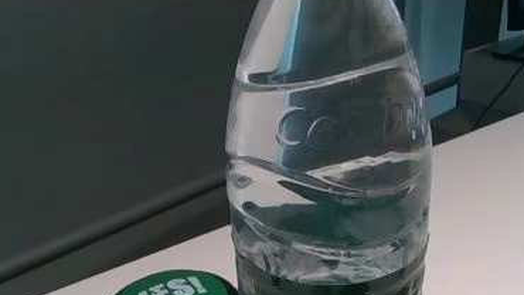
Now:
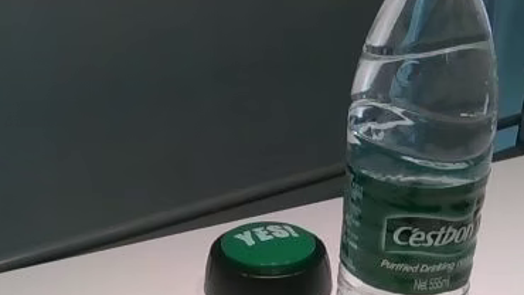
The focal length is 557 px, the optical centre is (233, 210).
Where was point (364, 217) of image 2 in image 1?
out of view
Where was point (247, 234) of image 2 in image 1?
out of view
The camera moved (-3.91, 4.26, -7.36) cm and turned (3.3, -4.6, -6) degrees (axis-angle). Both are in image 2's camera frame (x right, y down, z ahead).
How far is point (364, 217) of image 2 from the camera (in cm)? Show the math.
Same point in image 1: out of view, so can't triangulate
Depth ≈ 24.6 cm
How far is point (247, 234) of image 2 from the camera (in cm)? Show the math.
Same point in image 1: out of view, so can't triangulate
Depth ≈ 37.2 cm
